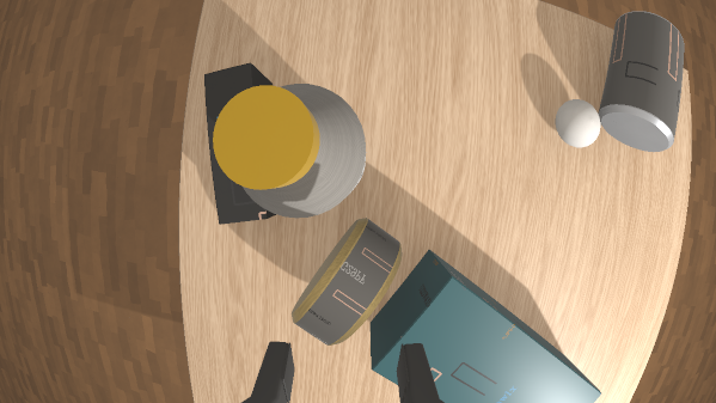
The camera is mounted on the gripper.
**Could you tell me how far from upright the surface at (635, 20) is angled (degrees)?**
25

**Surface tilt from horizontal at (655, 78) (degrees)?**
27

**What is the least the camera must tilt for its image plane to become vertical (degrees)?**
85

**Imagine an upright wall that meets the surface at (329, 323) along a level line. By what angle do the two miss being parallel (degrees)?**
69

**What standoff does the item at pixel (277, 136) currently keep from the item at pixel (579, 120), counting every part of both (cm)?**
15.8

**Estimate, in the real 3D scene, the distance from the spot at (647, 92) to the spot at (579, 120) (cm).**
6.6

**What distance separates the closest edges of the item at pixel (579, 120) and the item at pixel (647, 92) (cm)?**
0.8

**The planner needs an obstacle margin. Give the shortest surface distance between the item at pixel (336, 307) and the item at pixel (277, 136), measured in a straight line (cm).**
1.7

